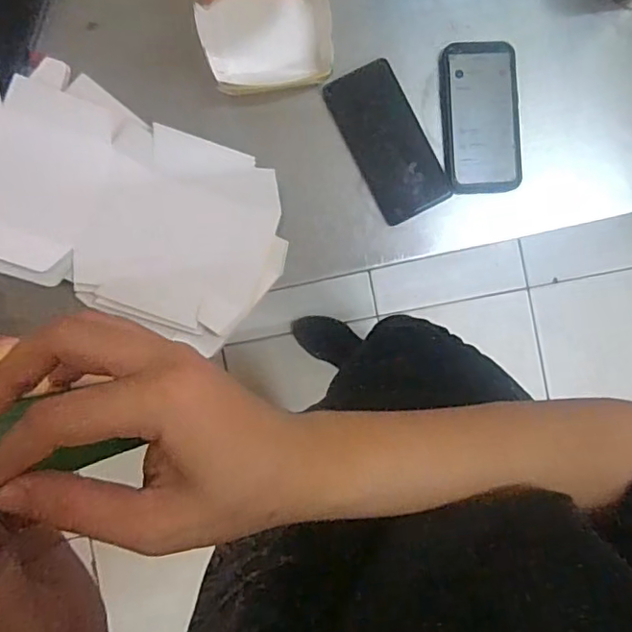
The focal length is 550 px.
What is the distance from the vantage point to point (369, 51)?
1.862 feet

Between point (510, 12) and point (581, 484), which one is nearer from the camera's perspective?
point (581, 484)

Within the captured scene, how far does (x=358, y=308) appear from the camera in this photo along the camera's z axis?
1.381 meters

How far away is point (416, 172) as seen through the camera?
1.861 feet

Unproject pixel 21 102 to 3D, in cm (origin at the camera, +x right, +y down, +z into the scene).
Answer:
(-28.3, -21.1, 54.3)

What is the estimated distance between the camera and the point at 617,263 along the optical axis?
132.8 cm

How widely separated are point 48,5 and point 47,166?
0.558 ft

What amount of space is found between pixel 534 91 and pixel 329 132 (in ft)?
0.772

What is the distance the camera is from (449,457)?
0.979 feet

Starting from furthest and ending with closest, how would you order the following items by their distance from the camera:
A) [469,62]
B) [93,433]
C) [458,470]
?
[469,62]
[458,470]
[93,433]

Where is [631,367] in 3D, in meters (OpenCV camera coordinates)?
(0.819, 0.129, 1.359)

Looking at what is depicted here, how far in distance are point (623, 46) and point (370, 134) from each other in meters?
0.304

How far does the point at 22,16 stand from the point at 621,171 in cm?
64.7

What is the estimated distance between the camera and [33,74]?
21.29 inches

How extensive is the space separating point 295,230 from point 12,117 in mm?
292

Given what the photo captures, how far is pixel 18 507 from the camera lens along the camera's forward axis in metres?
0.239

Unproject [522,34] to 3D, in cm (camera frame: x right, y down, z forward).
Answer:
(23.1, -31.6, 56.2)

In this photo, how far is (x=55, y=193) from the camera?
1.824ft

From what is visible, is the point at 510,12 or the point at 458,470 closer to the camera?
the point at 458,470

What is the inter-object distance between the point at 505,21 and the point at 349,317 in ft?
2.937

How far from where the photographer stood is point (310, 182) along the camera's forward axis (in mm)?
582

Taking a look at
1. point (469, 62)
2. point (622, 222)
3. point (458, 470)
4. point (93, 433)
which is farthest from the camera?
point (622, 222)

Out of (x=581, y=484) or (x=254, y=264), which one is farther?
(x=254, y=264)
